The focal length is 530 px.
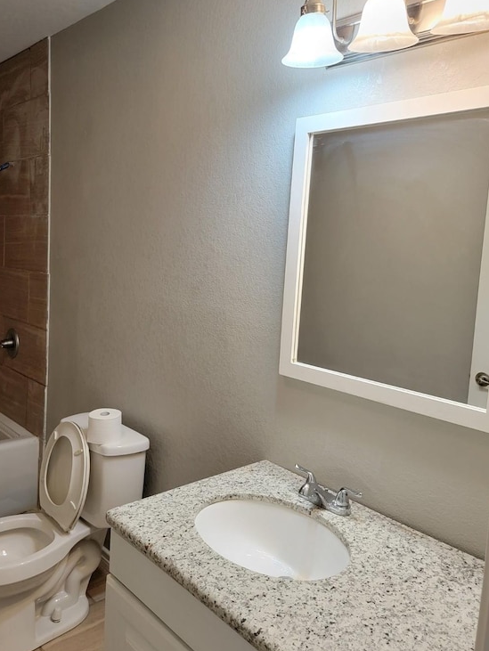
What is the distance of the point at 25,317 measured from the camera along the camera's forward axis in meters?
2.91

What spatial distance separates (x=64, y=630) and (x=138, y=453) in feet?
2.55

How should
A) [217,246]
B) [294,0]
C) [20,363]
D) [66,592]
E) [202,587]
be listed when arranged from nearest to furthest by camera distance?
[202,587]
[294,0]
[217,246]
[66,592]
[20,363]

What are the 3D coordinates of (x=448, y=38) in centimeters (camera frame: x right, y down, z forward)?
(46, -65, 118)

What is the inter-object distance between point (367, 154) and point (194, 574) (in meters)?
1.09

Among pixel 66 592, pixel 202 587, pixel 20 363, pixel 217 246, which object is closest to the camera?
pixel 202 587

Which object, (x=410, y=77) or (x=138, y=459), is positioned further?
(x=138, y=459)

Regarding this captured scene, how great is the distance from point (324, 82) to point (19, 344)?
228 centimetres

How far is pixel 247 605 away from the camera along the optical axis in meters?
1.01

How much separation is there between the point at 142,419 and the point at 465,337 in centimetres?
138

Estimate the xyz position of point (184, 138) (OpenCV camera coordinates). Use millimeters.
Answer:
(-216, -677, 1893)

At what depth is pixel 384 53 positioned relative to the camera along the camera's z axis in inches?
51.3

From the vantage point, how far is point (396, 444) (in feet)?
4.45

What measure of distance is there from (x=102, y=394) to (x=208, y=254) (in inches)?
37.4

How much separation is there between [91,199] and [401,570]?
6.43 ft

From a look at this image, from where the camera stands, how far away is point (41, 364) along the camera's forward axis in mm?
2798

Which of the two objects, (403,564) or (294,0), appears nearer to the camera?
(403,564)

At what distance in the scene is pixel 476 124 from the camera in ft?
3.82

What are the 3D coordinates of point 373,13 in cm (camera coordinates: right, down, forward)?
(29, -70, 117)

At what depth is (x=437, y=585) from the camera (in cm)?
112

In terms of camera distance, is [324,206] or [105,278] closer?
[324,206]

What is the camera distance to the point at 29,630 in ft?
6.63

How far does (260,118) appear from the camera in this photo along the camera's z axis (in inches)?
63.9
